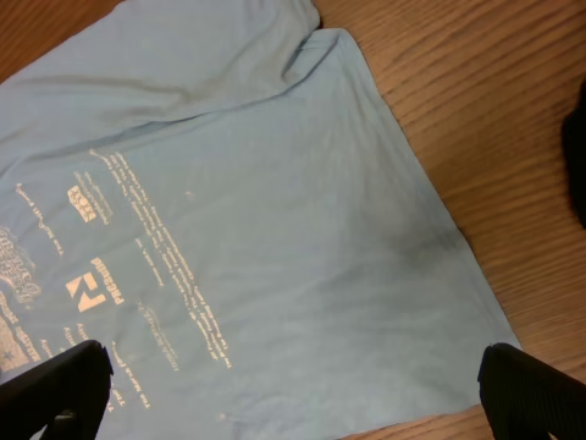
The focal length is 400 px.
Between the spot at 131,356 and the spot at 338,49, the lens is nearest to the spot at 338,49.
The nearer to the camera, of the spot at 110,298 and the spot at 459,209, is the spot at 459,209.
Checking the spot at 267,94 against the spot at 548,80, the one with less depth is the spot at 548,80.
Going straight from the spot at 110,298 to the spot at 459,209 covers 36.7 centimeters.
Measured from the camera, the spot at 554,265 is 30.7 centimeters away.
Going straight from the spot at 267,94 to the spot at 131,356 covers 31.9 centimeters.
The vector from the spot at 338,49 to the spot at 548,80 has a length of 15.8 centimeters.
